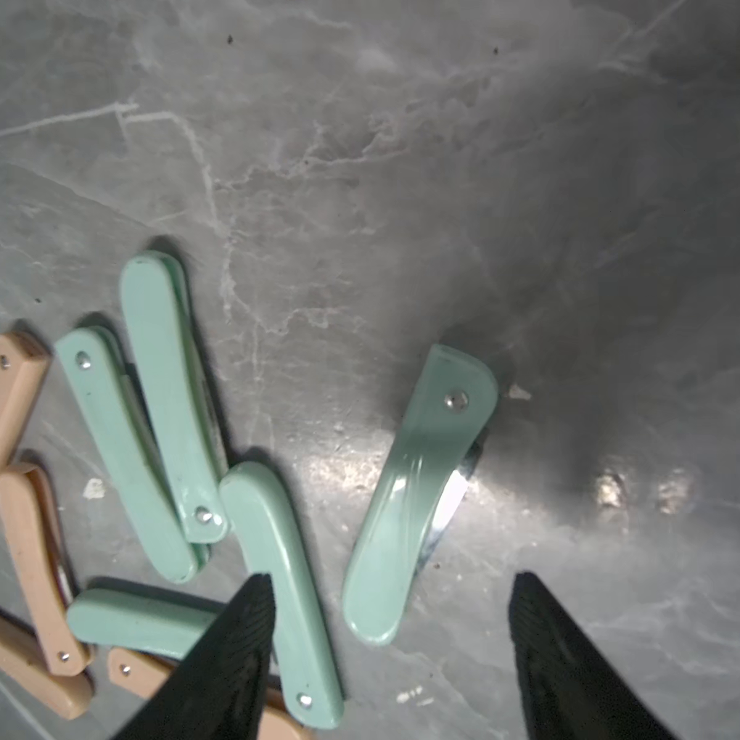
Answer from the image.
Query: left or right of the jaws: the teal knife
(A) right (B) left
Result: A
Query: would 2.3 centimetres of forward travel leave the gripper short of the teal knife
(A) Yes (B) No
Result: A
